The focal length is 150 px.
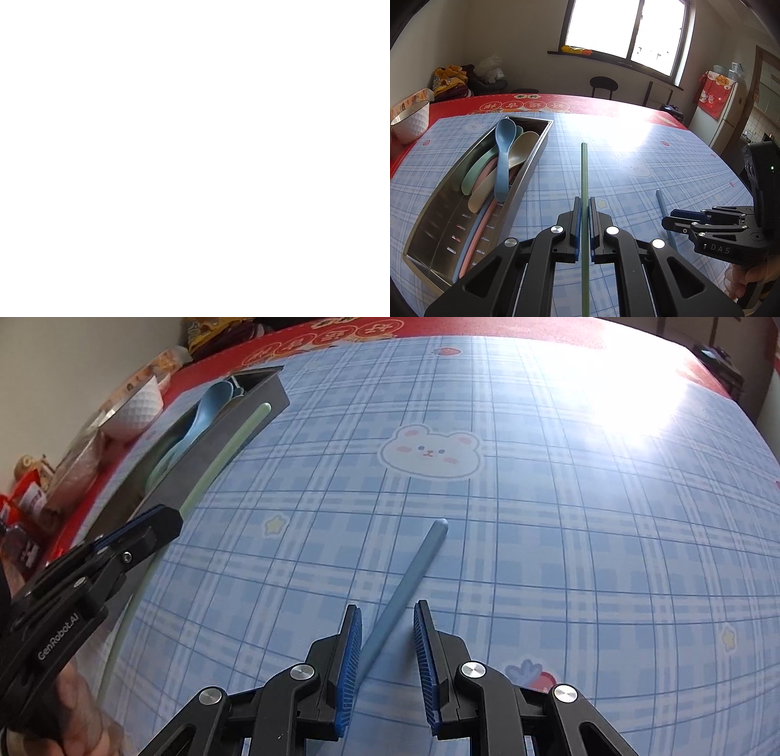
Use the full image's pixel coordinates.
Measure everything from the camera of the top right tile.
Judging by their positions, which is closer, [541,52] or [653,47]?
[541,52]

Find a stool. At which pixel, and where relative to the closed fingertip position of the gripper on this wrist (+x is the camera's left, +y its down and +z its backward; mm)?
(604,85), offset (-173, -689, -1027)

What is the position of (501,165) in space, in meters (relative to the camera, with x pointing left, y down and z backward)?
(0.099, 0.003, -0.162)

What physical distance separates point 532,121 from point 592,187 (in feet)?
0.509

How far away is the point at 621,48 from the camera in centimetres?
113.6

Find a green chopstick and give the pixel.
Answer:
(584,175)

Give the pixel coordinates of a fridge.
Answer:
(726, 117)

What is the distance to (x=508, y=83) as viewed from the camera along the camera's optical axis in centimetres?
100.5

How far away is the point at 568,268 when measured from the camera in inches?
4.54

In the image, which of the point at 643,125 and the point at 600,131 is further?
the point at 643,125

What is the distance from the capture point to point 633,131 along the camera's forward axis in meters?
0.387

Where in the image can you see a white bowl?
(410, 124)

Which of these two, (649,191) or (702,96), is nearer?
(649,191)

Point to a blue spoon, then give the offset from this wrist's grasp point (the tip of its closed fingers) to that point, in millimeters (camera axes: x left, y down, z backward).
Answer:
(504, 156), offset (102, -42, -43)

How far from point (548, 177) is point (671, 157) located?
0.288 metres

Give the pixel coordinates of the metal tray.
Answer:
(448, 217)

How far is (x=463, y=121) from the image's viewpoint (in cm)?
28.7

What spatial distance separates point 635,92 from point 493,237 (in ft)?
5.170

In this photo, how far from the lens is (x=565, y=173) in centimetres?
21.8

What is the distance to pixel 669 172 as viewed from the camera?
27.0cm

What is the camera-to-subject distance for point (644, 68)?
1283 mm

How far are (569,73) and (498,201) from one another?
1.236 meters

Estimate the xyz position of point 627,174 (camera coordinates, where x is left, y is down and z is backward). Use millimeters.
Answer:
(-72, 20, -240)
